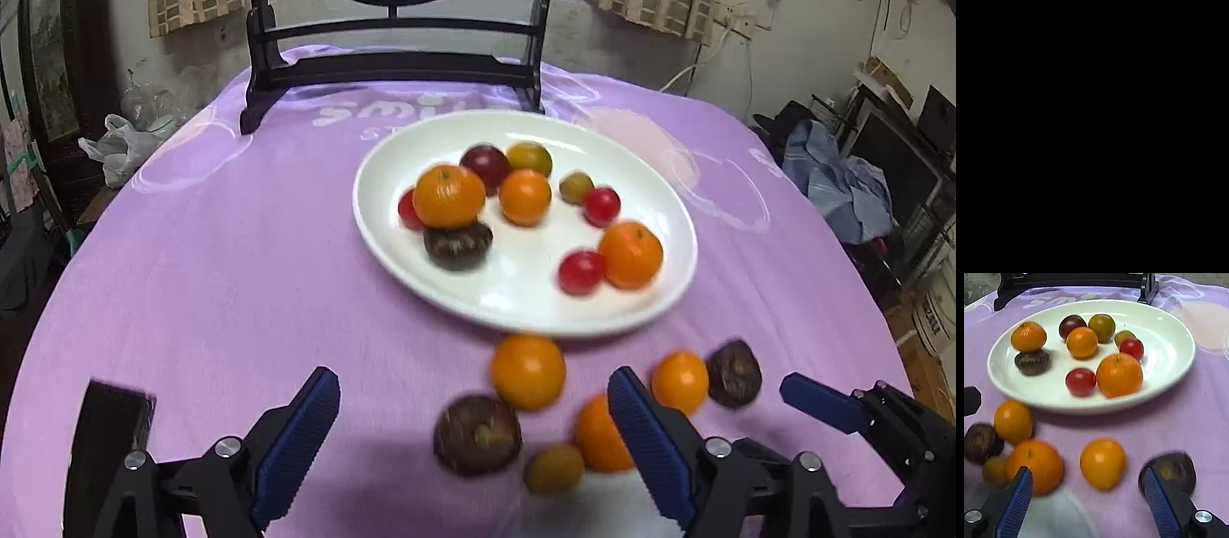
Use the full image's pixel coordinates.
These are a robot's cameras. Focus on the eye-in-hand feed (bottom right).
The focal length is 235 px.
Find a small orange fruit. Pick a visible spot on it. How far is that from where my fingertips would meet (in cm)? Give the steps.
Where the fingertips would meet: pixel (1091, 476), depth ≈ 12.9 cm
Small orange fruit: pixel (1102, 464), depth ≈ 16.7 cm
Forward = object depth − fingertip depth = 16.7 − 12.9 = 3.8 cm
Right of the fingertips ≈ 0.8 cm
Down from the fingertips ≈ 0.2 cm
Straight-line distance = √(forward² + right² + down²) = √(3.8² + 0.8² + 0.2²) = 3.9 cm
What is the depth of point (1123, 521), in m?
0.159
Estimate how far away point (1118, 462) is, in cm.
16.8
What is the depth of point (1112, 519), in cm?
16.1
